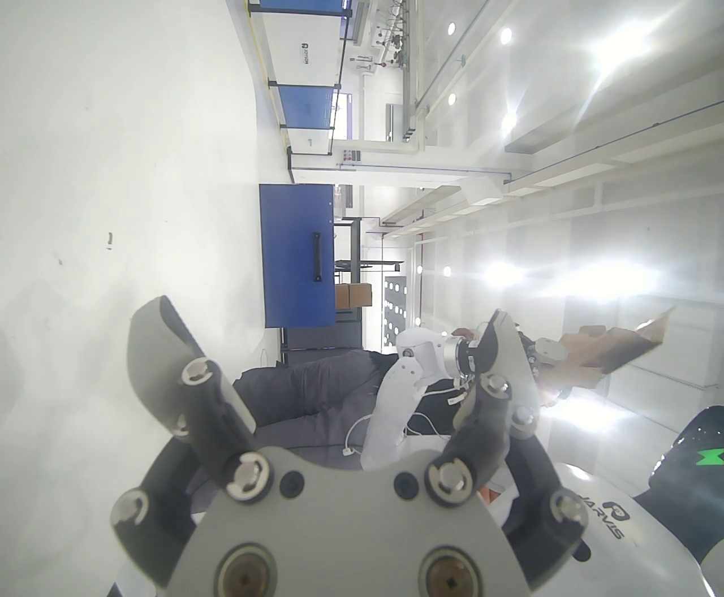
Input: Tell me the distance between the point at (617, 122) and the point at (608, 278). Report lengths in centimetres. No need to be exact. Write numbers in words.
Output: Two hundred thirty-nine centimetres.
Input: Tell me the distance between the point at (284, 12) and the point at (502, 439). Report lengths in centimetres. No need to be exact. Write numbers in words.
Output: Four hundred twenty-eight centimetres.
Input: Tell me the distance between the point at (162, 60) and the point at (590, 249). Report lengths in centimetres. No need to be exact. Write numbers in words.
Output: Five hundred ninety-two centimetres.
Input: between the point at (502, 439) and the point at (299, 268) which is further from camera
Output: The point at (299, 268).
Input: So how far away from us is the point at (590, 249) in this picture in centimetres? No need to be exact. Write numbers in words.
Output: Four hundred thirty-seven centimetres.
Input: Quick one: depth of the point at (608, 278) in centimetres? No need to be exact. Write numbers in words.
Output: Four hundred thirteen centimetres.
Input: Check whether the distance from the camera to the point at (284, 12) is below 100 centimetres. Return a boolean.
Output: False
